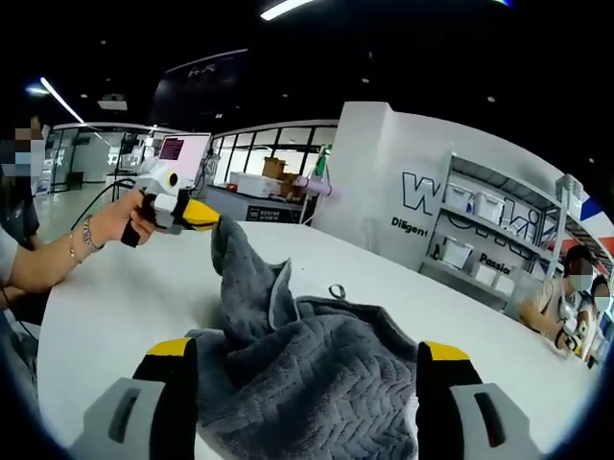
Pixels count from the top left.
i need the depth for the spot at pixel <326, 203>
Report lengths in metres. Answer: 3.187 m
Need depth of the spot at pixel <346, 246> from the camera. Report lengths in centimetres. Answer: 100.8 cm
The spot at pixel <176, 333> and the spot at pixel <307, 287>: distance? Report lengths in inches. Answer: 12.3 in
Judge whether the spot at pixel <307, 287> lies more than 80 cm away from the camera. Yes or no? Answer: no
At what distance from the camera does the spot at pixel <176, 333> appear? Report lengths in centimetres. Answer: 21.1 cm
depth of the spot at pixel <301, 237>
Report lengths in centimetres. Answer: 96.6 cm
